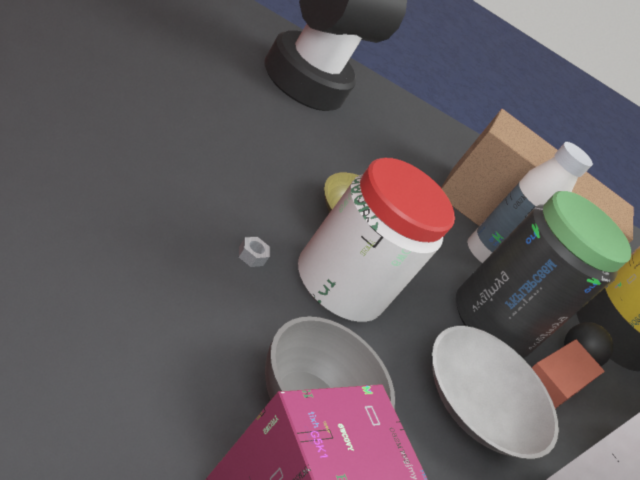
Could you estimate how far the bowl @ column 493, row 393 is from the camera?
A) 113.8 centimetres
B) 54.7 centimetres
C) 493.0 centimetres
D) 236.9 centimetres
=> B
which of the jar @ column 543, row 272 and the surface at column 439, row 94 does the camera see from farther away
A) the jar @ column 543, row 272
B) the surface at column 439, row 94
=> B
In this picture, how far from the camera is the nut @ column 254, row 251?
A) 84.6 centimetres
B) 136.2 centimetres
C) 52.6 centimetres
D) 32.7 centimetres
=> C
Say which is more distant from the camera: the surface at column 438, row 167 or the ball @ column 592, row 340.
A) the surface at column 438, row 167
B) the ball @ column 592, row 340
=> A
